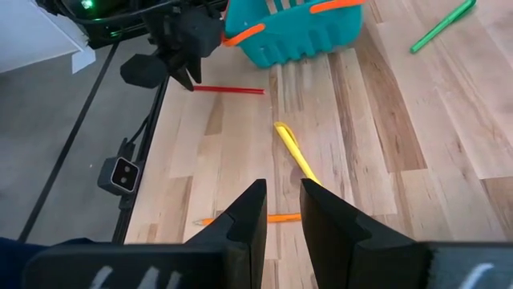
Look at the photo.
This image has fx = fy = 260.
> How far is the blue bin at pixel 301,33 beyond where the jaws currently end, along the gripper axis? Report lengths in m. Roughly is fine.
Around 0.31 m
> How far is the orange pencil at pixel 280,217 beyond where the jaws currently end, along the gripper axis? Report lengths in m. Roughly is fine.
Around 0.17 m
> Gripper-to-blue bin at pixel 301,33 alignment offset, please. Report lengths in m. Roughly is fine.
0.05 m right and 0.07 m up
